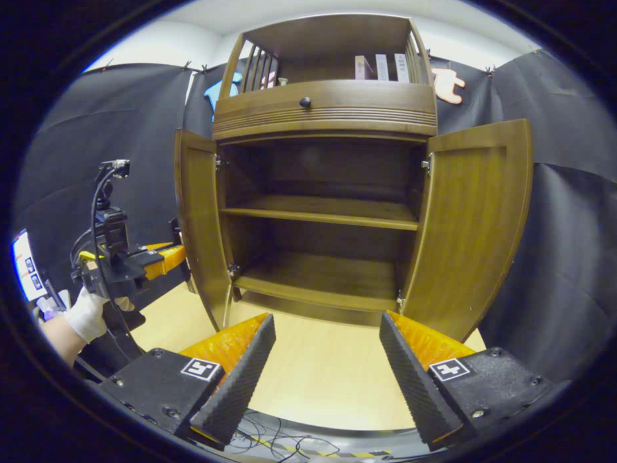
Q1. Point [489, 315] farther than the wooden shoe cabinet at [325, 110] by? Use millimeters.
A1. 305 millimeters.

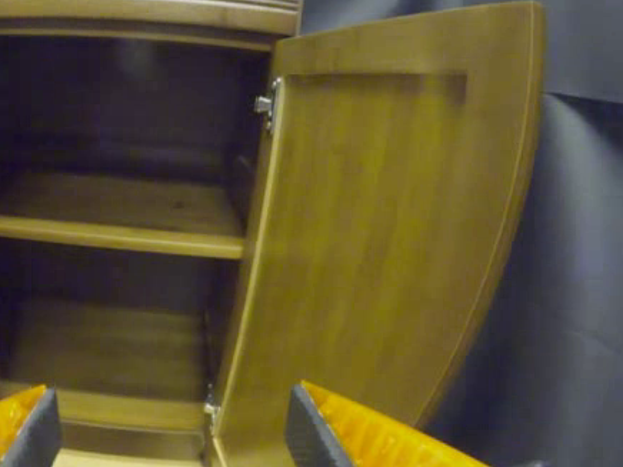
Q2. Point [50, 332] farther than point [329, 334] by? Use millimeters.
A2. 340 millimeters.

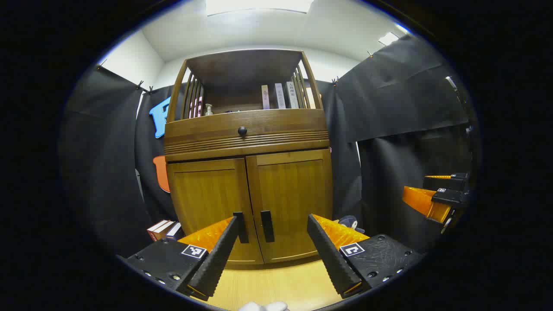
Q3. Point [368, 147] farther than the wooden shoe cabinet at [248, 129] by? Use millimeters.
A3. 447 millimeters.

